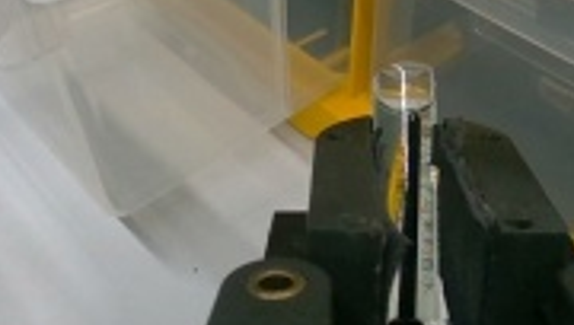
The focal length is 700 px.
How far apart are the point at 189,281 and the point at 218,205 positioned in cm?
3.3

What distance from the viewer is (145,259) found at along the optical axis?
0.236m

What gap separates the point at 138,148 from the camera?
8.15 inches

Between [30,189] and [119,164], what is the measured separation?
0.069m

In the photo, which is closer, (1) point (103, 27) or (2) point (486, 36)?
(1) point (103, 27)

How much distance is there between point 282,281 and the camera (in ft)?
0.236

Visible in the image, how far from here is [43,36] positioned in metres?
0.160

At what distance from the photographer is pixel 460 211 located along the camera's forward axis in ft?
0.264

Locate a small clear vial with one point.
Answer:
[406, 97]

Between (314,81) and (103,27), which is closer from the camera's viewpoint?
(103,27)

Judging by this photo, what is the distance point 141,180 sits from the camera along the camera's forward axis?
0.216m

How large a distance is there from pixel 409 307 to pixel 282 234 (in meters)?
0.018

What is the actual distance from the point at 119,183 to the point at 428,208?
141mm

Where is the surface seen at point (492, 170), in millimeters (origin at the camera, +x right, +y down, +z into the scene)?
(25, 1, 83)

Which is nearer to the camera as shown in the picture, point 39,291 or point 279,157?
point 39,291

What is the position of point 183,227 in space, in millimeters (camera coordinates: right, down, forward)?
(-35, 22, 245)

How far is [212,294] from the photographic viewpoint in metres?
0.225

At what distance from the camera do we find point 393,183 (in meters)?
0.088
